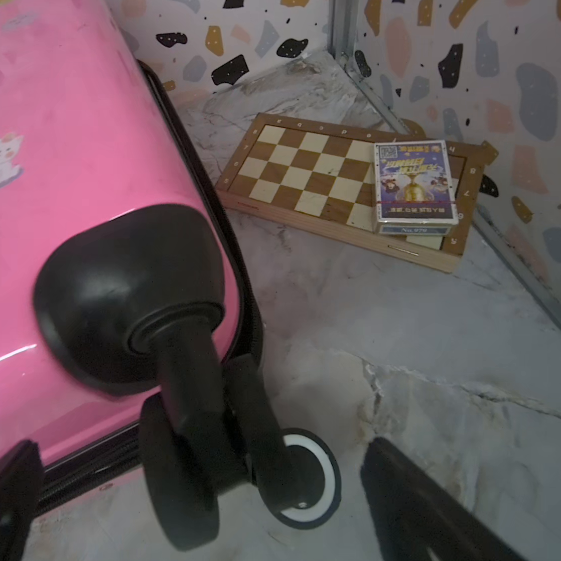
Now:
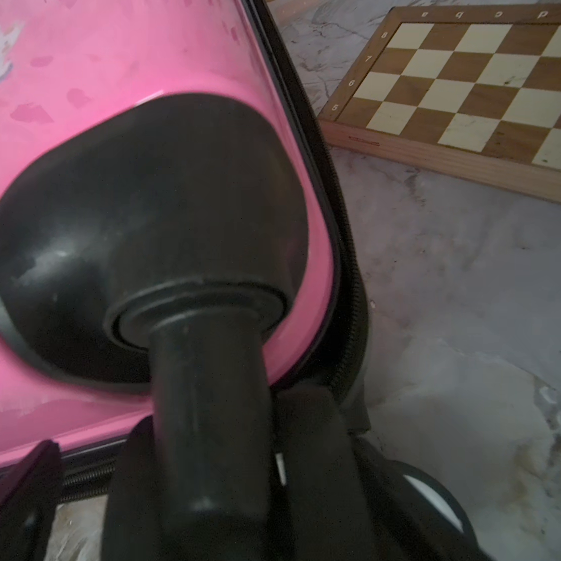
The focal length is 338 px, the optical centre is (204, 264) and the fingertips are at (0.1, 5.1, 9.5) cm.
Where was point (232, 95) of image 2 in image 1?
[187, 204]
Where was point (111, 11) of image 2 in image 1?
[102, 146]
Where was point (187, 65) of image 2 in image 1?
[162, 189]
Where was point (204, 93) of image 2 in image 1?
[173, 204]
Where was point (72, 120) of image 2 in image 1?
[88, 215]
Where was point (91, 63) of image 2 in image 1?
[95, 179]
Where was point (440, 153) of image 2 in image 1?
[296, 216]
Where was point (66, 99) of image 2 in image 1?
[80, 201]
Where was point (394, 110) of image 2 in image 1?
[266, 185]
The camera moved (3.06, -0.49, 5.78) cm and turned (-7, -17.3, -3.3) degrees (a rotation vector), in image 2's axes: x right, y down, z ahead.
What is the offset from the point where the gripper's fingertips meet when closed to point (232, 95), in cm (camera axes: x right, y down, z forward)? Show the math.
In image 1: (187, 204)
Lens distortion: small
Without the rotation = (187, 204) rotated by (7, 17.3, 3.3) degrees = (297, 159)
Parallax in x = 297 - 232 = 65 px
Pixels from centre = 297 - 204 = 93 px
Depth = (focal length * move right - pixels from centre * move ahead) / parallax = (338 * 3.06 - 93 * 5.78) / 65 = (1034.28 - 537.54) / 65 = 496.74 / 65 = 7.6 cm
Right of the camera: about 0.6 cm
Down from the camera: about -3.5 cm
Offset = (right, down, depth) - fingertips = (0.6, -3.5, 7.6) - (0.1, 5.1, 9.5) = (0.5, -8.6, -1.9) cm
Is that point where the fingertips would close? no
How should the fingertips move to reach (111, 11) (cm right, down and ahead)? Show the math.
In image 1: (102, 146)
Lens distortion: small
Without the rotation = (102, 146) rotated by (7, 17.3, 3.3) degrees = (213, 100)
Parallax in x = 213 - 111 = 102 px
Pixels from centre = 213 - 204 = 9 px
Depth = (focal length * move right - pixels from centre * move ahead) / parallax = (338 * 3.06 - 9 * 5.78) / 102 = (1034.28 - 52.02) / 102 = 982.26 / 102 = 9.6 cm
Right of the camera: about -2.6 cm
Down from the camera: about -6.7 cm
Offset = (right, down, depth) - fingertips = (-2.6, -6.7, 9.6) - (0.1, 5.1, 9.5) = (-2.7, -11.8, 0.1) cm
Is that point where the fingertips would close? no
